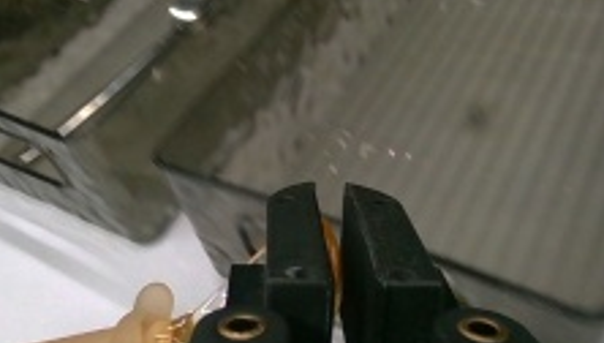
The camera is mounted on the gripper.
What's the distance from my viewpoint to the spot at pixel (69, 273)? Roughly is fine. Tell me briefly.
0.28 m from the camera.
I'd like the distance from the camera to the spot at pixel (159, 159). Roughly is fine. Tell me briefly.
Roughly 0.21 m.
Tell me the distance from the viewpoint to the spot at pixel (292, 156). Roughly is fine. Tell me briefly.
0.30 m.
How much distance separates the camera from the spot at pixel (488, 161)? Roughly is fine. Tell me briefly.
It's roughly 0.28 m from the lens.
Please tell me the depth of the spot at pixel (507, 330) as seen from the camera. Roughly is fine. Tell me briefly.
Approximately 0.07 m.
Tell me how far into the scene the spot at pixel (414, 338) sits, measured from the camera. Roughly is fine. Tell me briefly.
Approximately 0.08 m.
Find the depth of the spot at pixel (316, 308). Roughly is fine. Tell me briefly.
0.08 m.
